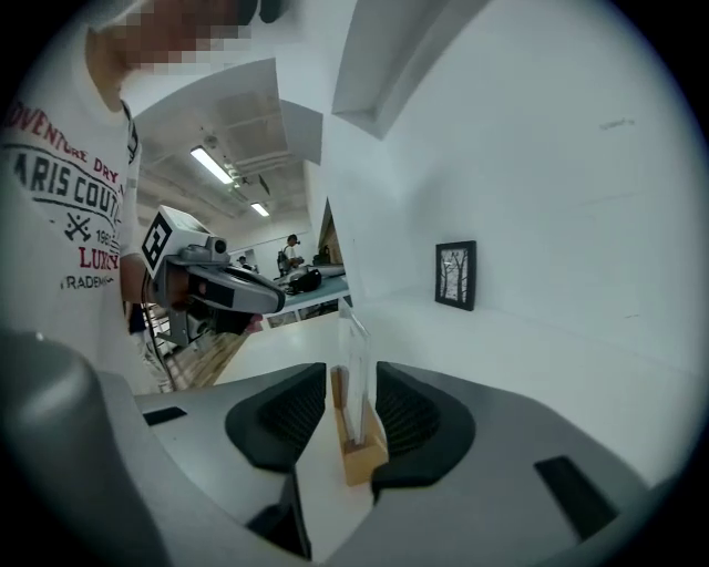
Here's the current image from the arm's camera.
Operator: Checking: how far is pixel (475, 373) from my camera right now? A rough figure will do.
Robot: About 0.2 metres
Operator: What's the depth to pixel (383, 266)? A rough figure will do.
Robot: About 0.6 metres
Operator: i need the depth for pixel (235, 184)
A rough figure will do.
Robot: About 2.6 metres
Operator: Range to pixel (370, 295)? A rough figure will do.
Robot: About 0.6 metres
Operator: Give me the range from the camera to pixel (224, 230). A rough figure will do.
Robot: About 4.4 metres
